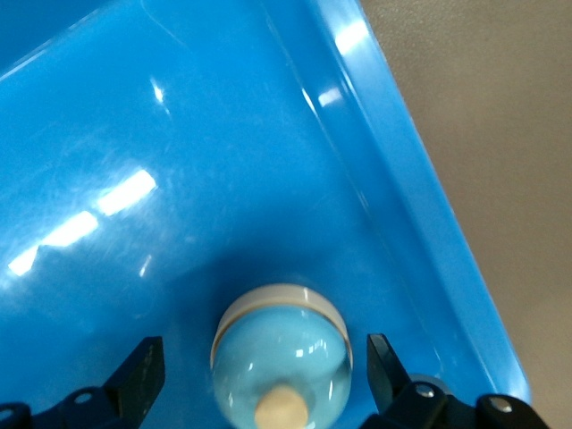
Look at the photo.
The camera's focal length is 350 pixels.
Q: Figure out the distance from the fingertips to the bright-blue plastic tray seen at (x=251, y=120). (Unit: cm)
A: Around 10 cm.
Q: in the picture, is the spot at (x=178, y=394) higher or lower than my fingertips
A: Lower.
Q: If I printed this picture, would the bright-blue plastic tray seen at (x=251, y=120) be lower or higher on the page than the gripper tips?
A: Higher.
